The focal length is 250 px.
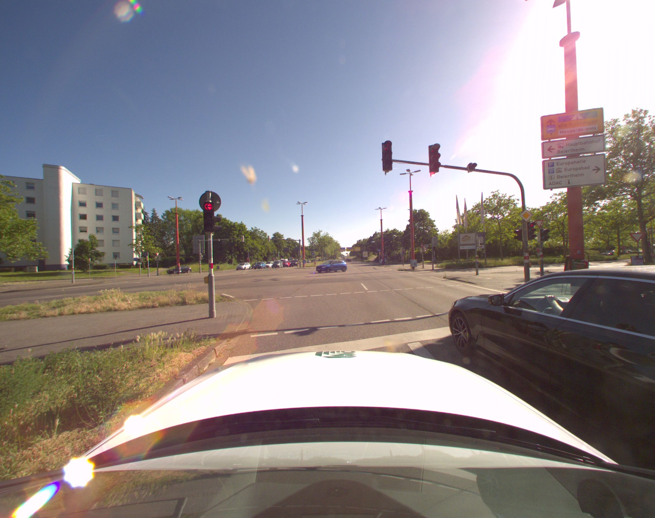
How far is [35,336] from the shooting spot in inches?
221

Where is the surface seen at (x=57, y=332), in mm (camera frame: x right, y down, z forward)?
(-6533, 1753, 5828)

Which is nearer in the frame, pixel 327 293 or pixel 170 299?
pixel 170 299

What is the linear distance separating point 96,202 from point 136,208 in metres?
8.58

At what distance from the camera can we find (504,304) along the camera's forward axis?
306 cm

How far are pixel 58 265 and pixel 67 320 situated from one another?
6116cm

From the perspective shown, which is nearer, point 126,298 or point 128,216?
point 126,298

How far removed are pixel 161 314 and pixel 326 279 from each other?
1199 centimetres

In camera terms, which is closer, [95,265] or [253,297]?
[253,297]

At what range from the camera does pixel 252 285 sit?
50.2ft

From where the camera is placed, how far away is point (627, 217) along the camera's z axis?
75.0 ft

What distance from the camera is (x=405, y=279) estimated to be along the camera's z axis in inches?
689

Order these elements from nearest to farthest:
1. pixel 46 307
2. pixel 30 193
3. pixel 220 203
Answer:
pixel 220 203 < pixel 46 307 < pixel 30 193

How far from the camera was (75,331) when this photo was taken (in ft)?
19.0

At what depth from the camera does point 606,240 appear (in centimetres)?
7117

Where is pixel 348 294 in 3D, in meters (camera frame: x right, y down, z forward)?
(0.71, 1.60, 10.85)

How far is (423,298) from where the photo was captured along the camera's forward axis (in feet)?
30.7

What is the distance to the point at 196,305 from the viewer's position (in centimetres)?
881

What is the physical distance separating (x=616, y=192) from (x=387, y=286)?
2515cm

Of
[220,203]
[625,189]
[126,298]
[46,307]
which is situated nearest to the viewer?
[220,203]

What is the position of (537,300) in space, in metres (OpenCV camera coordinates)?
(2.43, 0.50, 2.90)

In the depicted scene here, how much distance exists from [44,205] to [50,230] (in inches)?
188

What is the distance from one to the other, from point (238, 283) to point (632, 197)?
40.2 m
